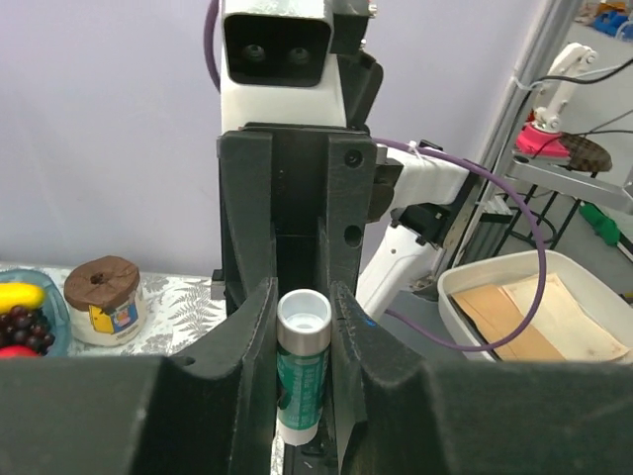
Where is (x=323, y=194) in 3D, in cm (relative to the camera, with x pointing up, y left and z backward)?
(2.1, -0.7, -17.8)

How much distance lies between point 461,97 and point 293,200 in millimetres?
535

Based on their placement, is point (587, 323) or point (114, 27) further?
point (587, 323)

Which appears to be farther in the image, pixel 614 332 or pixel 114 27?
pixel 614 332

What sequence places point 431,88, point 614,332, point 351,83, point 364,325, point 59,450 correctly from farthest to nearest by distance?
1. point 614,332
2. point 431,88
3. point 351,83
4. point 364,325
5. point 59,450

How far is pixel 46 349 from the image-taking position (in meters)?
0.62

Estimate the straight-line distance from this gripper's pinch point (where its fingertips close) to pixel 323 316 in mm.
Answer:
18

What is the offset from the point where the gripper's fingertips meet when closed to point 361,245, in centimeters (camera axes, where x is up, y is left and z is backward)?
(1.6, -2.4, -1.8)

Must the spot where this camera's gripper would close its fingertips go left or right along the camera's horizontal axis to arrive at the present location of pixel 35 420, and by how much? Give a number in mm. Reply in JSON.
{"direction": "left", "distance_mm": 20}

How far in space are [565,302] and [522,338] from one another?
18.3cm

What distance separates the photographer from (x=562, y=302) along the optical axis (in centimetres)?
82.8

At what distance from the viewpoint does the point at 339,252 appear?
165 mm

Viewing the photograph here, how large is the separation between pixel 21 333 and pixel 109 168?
12.11 inches

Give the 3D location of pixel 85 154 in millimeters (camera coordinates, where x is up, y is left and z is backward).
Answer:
(154, 398, -685)

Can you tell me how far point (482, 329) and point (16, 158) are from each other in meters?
0.92

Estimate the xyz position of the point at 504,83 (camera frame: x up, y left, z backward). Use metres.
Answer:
(0.244, -0.304, -0.595)

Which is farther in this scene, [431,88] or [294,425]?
[431,88]

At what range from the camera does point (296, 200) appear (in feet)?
0.61

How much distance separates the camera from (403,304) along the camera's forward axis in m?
0.82

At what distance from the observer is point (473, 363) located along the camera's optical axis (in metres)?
0.03

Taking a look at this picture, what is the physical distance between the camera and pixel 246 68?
0.17 meters

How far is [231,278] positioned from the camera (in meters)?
0.19

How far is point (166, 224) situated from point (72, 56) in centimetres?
32.3

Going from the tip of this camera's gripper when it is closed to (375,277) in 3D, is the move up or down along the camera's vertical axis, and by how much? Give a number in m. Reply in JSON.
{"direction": "down", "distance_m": 0.033}

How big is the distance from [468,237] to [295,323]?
0.68 meters

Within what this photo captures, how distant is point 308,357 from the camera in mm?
134

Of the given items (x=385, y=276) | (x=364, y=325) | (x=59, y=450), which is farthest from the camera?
(x=385, y=276)
